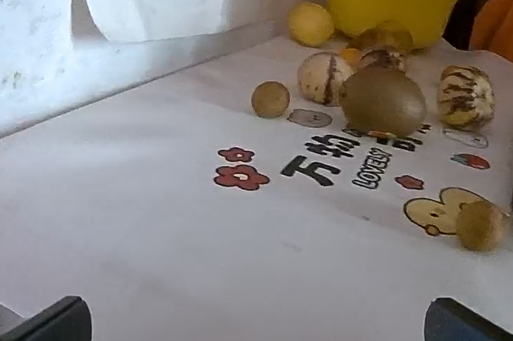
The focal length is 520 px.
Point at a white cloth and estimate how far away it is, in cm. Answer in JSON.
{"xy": [278, 304], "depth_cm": 20.2}
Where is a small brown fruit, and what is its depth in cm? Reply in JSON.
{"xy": [482, 226], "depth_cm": 24.3}
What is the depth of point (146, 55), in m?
0.420
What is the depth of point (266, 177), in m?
0.300
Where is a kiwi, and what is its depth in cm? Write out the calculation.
Location: (384, 102)
Endpoints: (340, 95), (425, 107)
Span in the image = sqrt((425 - 340)^2 + (107 - 95)^2) = 86 px
True span: about 6.4 cm
Depth = focal length * true span / span in the image = 520 * 6.4 / 86 = 38.7 cm
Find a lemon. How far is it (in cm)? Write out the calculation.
Location: (309, 22)
Endpoints: (293, 8), (326, 41)
Span in the image = sqrt((326 - 293)^2 + (41 - 8)^2) = 47 px
True span: about 5.8 cm
Depth = focal length * true span / span in the image = 520 * 5.8 / 47 = 64.2 cm
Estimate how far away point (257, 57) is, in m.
0.546
